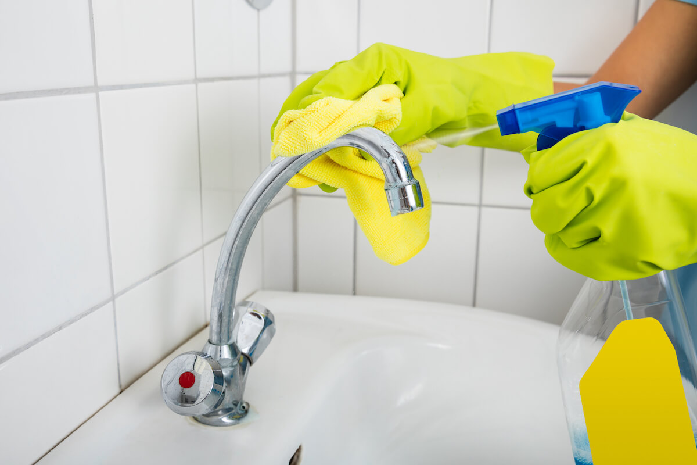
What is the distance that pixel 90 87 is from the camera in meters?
0.43

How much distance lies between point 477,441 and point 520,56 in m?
0.42

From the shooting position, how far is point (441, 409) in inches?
25.8

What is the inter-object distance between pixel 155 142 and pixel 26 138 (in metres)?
0.14

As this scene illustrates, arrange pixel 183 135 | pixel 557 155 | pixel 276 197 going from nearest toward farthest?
pixel 557 155, pixel 183 135, pixel 276 197

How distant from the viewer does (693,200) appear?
1.09 ft

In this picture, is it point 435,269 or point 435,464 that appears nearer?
point 435,464

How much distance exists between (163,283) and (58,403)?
149 mm

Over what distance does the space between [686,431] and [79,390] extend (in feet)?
1.48

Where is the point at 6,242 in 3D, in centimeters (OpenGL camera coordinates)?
(-22, -1, -37)

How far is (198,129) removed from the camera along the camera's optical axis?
1.93ft

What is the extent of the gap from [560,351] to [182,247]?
369mm

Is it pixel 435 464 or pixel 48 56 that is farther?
pixel 435 464

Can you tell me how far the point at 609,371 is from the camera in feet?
1.35

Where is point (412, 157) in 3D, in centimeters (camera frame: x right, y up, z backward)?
(6, 7, -51)

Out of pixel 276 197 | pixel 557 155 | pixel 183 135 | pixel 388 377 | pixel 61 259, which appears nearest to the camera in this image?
pixel 557 155

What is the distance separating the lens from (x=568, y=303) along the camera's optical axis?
80cm

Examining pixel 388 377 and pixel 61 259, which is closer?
pixel 61 259

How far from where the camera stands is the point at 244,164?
2.27ft

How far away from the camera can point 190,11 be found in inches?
21.9

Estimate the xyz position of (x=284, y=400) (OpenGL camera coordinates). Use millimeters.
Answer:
(-60, -156, -535)

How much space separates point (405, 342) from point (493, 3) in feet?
1.44

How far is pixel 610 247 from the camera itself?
35 centimetres
